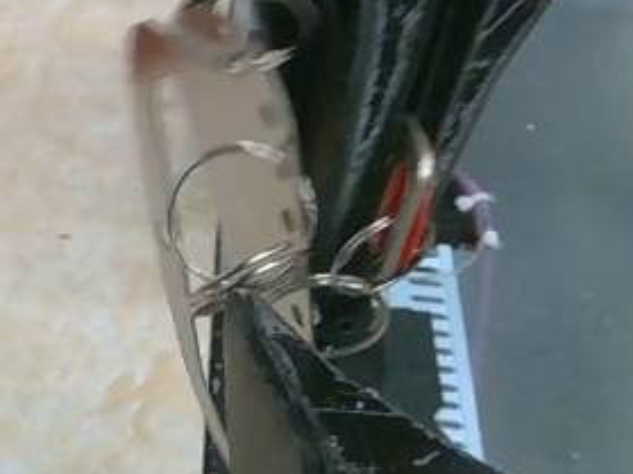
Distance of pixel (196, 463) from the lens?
about 46.3 cm
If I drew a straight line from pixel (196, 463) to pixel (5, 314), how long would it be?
about 12.8 cm
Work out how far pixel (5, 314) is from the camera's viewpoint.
about 49.7 cm
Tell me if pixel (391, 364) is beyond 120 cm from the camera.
no
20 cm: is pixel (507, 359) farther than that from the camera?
yes
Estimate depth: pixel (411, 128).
about 15.5 cm
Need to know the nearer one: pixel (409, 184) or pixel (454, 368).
pixel (409, 184)
